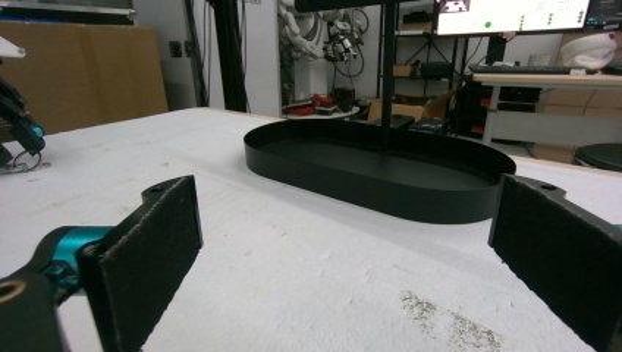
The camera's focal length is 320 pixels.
**Question:** What's the distance to the black oval tray near 382,198 from the camera position?
**Answer:** 26.2cm.

**Question:** What is the direct line distance between the surface at 148,131 and the surface at 21,81?
**Answer:** 153.2cm.

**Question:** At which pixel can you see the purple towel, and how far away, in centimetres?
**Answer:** Not in the image.

